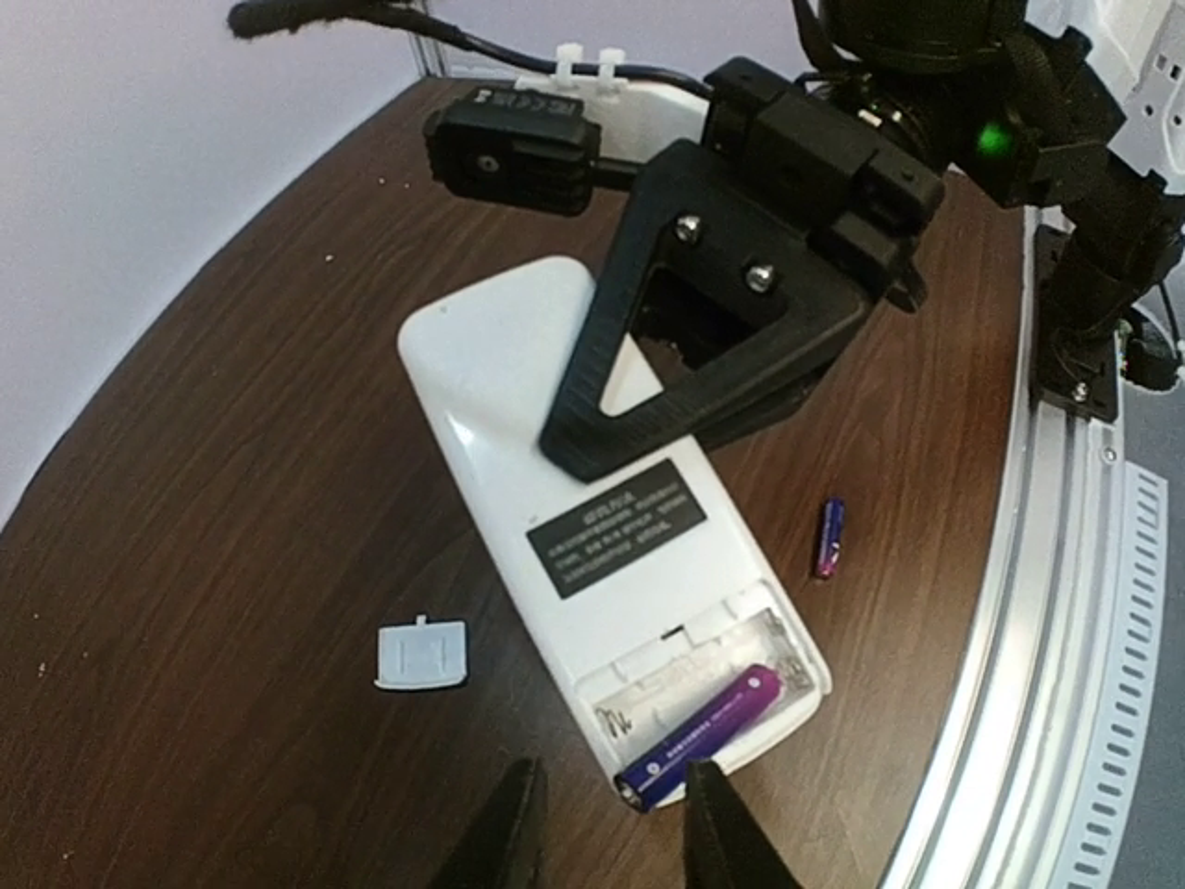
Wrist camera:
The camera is 30.3 centimetres above the table.
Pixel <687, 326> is 17.3 centimetres above the table.
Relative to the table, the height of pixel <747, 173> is 21.7 centimetres.
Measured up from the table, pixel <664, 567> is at 17.8 centimetres.
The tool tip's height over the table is 19.7 centimetres.
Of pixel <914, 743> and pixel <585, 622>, pixel <914, 743> is lower.
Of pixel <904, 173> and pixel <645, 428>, pixel <904, 173> is higher.
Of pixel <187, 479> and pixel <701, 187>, pixel <187, 479> is lower.
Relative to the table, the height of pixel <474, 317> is 19.8 centimetres.
